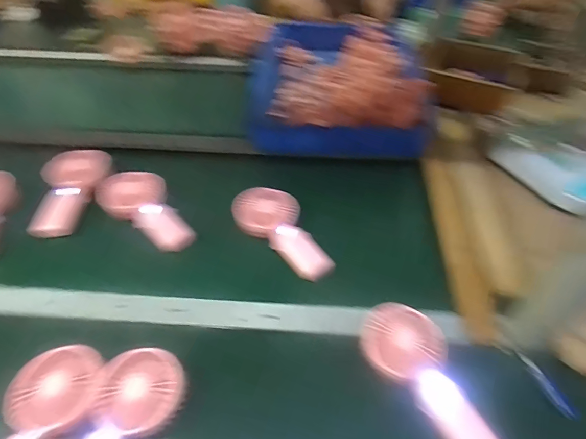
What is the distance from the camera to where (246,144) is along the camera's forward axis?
31.97 inches

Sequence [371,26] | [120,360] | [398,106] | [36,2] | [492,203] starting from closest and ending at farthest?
[120,360] < [492,203] < [398,106] < [371,26] < [36,2]

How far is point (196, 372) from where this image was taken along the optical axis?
0.74 meters

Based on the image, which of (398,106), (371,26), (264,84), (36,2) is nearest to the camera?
(398,106)

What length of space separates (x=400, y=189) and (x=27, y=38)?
1.42 metres

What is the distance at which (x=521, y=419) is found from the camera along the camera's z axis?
528 millimetres

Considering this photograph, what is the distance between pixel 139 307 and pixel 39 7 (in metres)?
1.26

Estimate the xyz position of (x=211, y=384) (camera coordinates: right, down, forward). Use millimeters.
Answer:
(-164, 329, 742)

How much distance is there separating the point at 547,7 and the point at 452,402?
127.8 centimetres

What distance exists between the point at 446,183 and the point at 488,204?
0.08 metres

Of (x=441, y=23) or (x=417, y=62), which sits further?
(x=441, y=23)

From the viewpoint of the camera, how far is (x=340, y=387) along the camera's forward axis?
2.413 feet

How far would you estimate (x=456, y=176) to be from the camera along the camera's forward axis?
0.68 meters

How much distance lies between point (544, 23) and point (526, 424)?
1107 millimetres

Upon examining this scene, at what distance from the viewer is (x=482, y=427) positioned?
0.39 meters

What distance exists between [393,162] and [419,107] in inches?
4.89

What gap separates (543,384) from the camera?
0.43 m

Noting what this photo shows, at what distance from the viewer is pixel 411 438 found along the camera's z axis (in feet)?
2.11

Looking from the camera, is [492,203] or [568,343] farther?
[492,203]

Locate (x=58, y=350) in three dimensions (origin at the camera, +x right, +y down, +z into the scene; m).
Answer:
(-0.273, 0.153, 0.433)

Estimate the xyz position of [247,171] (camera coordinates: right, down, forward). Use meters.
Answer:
(-0.103, -0.108, 0.828)

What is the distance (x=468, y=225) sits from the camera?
0.61 metres

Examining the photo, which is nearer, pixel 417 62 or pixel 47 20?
pixel 417 62
